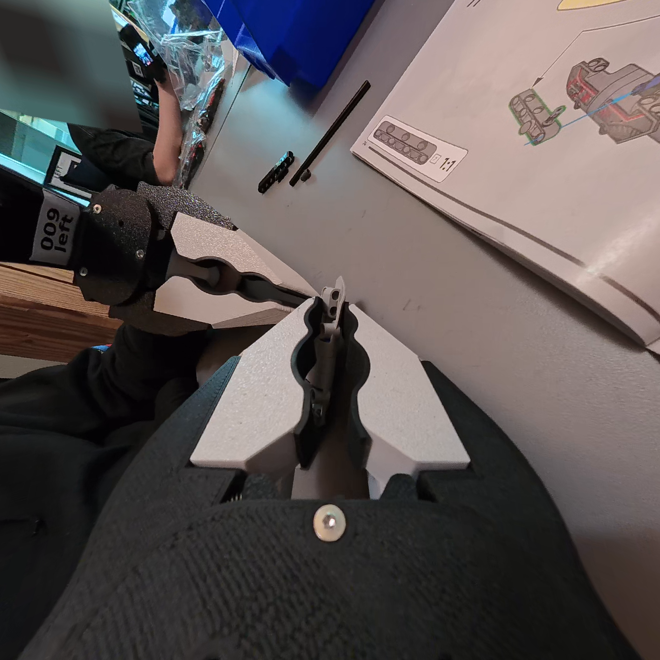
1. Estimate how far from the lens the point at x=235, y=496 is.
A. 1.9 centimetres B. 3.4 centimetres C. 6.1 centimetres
C
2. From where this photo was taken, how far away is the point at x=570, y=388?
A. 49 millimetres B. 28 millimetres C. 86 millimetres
C
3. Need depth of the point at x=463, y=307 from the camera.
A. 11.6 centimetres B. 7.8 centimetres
A
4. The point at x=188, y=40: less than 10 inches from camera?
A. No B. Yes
A
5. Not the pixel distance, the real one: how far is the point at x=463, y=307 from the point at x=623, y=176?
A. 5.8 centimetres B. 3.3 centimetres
A
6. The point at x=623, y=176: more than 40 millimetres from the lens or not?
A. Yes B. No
A
